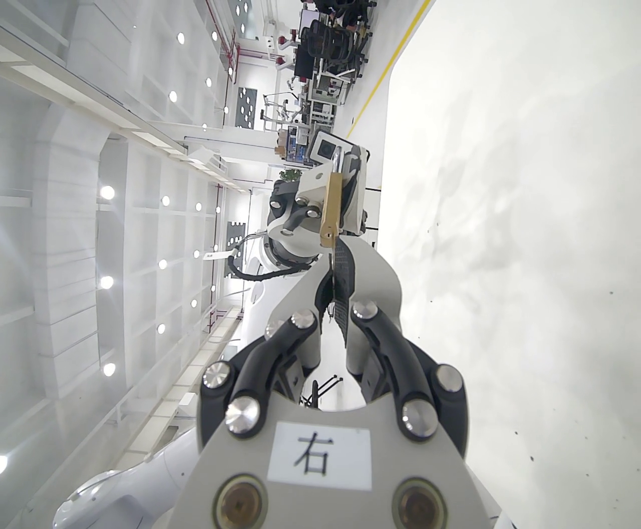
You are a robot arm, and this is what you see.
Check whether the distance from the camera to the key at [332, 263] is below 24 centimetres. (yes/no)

Yes

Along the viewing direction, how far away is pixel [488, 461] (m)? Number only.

0.240

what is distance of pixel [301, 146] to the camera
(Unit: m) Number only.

5.650

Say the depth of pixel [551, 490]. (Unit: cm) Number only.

17.6

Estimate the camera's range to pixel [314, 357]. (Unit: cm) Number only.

10.8

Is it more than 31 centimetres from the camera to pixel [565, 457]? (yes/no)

No

